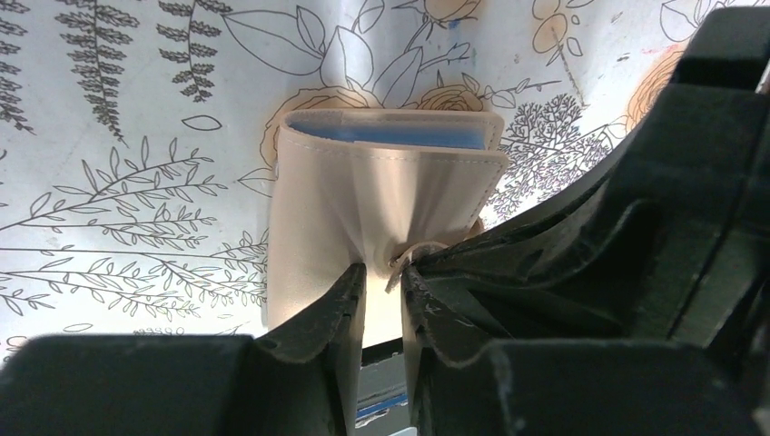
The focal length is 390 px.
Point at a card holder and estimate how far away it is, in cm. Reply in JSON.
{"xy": [391, 173], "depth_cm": 11.5}
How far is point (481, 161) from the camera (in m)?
0.126
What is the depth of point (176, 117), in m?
0.100
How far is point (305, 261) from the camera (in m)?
0.133
